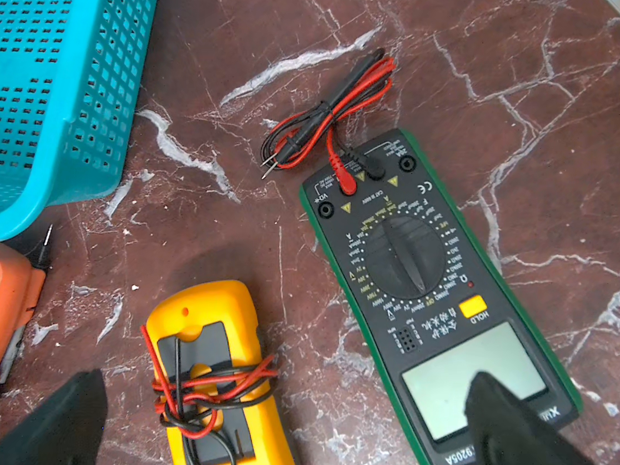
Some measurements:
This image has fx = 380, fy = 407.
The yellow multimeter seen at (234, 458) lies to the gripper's left.
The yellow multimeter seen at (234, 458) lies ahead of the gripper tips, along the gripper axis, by 6 centimeters.
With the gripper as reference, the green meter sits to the right.
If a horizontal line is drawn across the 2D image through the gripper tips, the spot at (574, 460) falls below it.
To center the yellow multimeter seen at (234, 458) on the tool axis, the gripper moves 3 centimeters left and 13 centimeters down.
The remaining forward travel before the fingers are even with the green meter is 9 centimeters.
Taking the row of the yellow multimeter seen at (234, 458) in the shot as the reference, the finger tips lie above it.
